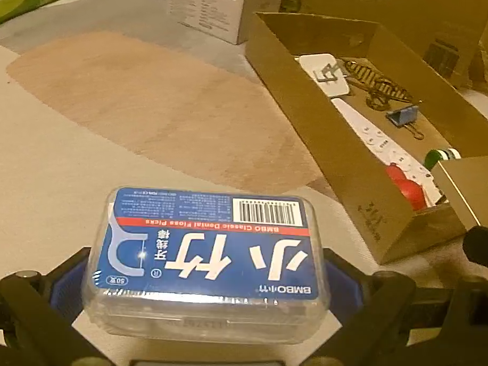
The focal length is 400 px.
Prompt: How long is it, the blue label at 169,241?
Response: about 6.9 cm

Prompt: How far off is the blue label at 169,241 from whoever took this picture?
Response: about 12.8 cm

